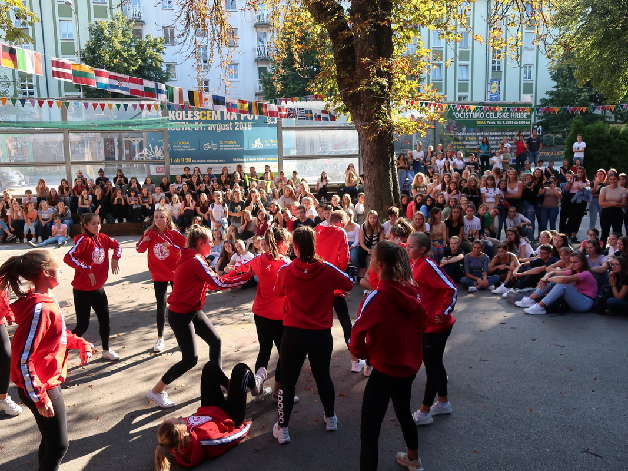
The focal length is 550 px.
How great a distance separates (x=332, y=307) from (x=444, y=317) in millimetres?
869

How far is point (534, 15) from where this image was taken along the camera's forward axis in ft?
31.9

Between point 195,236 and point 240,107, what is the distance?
9623mm

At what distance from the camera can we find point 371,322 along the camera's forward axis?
3.45 m

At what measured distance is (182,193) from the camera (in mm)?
16148

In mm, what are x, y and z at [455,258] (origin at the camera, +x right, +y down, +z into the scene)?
(2338, 373, 9009)

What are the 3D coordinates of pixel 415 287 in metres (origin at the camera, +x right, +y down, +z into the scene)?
(0.68, 0.35, 3.66)

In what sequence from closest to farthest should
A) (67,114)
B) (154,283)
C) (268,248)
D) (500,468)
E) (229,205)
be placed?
1. (500,468)
2. (268,248)
3. (154,283)
4. (229,205)
5. (67,114)

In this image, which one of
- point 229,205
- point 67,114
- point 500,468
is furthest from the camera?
point 67,114

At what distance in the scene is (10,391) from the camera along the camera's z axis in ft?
17.7

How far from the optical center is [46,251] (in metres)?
3.56

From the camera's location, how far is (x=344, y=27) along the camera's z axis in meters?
9.99

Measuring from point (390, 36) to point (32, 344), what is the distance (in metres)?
8.55

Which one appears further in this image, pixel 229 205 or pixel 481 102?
pixel 481 102

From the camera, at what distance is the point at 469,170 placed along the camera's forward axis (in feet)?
48.0

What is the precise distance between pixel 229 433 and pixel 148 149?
15.3 metres

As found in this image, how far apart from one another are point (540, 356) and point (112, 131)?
615 inches

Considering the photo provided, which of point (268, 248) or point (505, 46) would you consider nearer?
point (268, 248)

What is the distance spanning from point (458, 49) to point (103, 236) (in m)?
46.2

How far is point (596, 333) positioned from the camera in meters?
6.72

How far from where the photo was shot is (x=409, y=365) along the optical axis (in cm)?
349

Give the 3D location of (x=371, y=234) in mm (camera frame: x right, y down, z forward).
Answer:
(969, -15, 9268)
